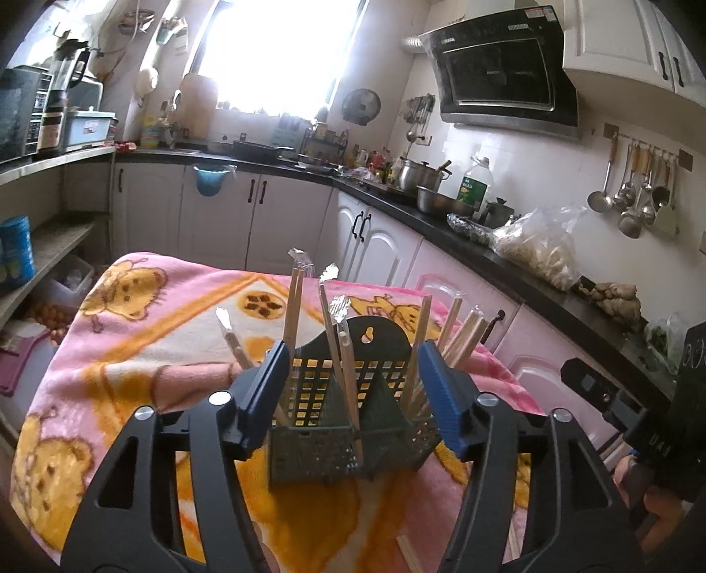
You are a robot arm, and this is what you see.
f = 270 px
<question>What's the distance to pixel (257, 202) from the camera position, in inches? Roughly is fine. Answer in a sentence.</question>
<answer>Looking through the camera, pixel (257, 202) is about 53 in away.</answer>
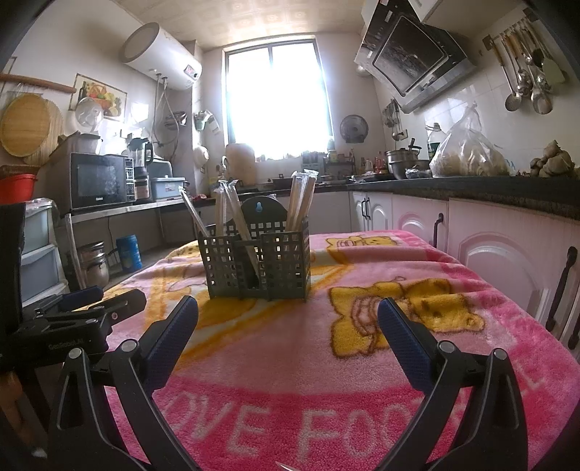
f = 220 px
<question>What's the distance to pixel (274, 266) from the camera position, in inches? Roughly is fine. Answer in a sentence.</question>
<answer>Looking through the camera, pixel (274, 266) is about 13 in away.</answer>
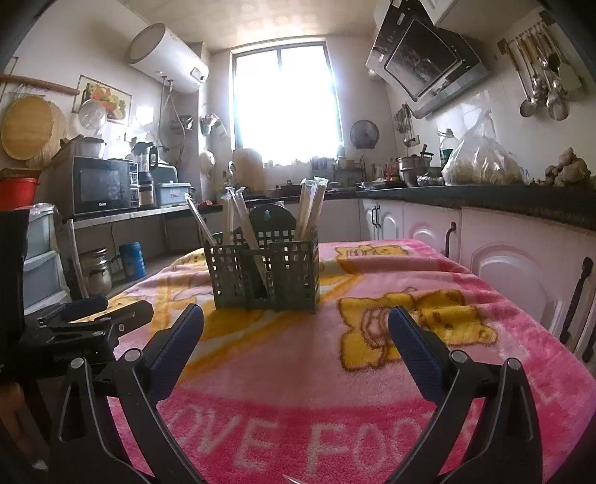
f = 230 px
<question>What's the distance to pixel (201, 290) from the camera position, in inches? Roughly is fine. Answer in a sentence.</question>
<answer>Looking through the camera, pixel (201, 290) is about 18 in away.</answer>
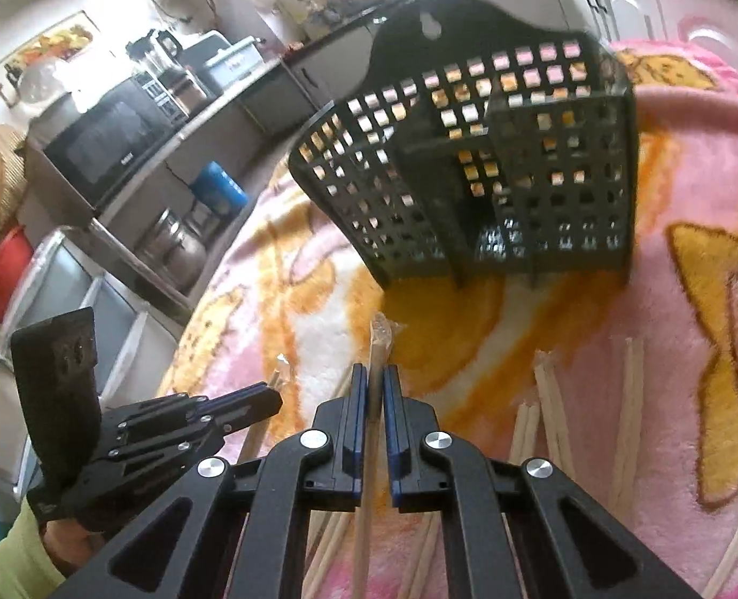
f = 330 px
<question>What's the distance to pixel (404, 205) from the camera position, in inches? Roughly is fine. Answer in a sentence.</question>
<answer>Looking through the camera, pixel (404, 205) is about 7 in away.</answer>
